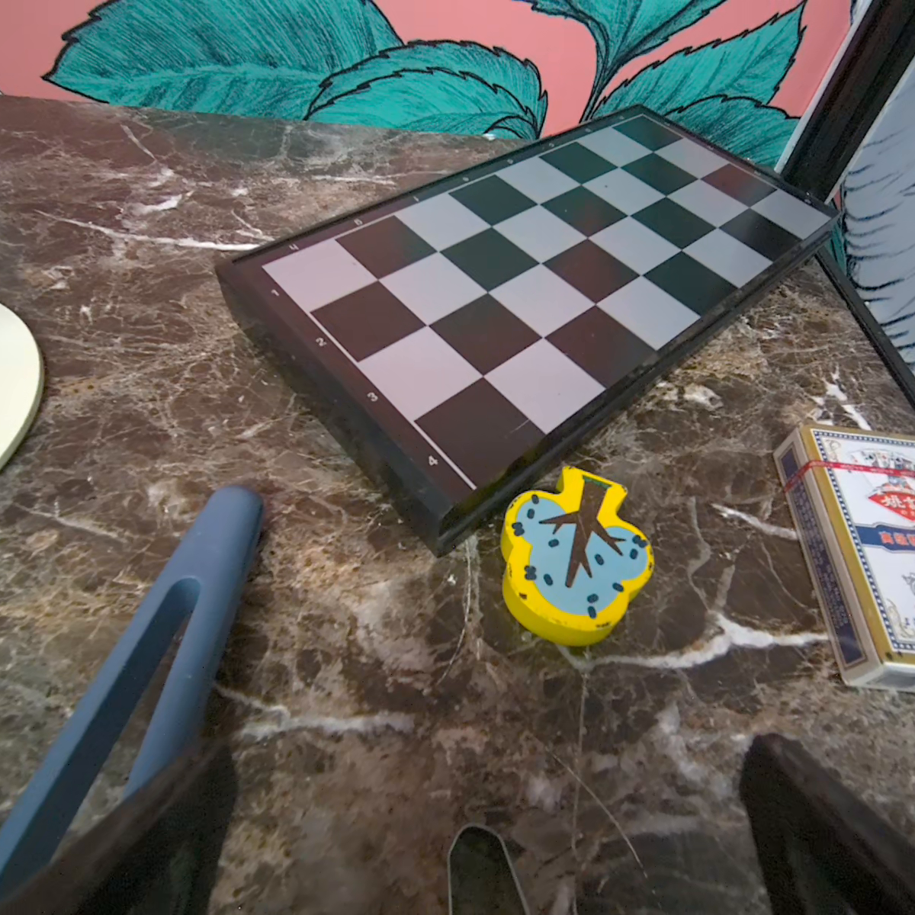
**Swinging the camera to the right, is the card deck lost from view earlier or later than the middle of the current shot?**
Later

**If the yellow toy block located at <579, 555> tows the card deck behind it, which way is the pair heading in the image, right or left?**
Left

